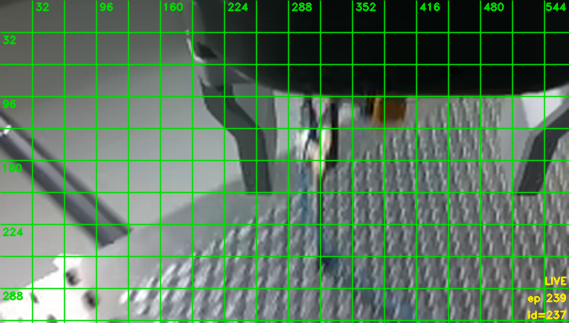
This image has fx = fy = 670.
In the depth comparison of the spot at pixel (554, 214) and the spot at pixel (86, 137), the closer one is the spot at pixel (554, 214).
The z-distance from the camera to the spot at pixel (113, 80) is 2165 millimeters.
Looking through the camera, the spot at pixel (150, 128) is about 1947 millimeters away.
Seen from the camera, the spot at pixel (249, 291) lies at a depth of 530 millimeters.
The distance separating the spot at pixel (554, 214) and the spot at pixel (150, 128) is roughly 1501 millimeters.
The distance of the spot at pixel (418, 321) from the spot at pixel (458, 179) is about 182 millimeters.
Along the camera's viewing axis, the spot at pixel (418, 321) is 500 millimeters out.
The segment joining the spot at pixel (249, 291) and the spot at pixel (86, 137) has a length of 1495 millimeters.
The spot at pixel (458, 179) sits 634 millimeters from the camera.
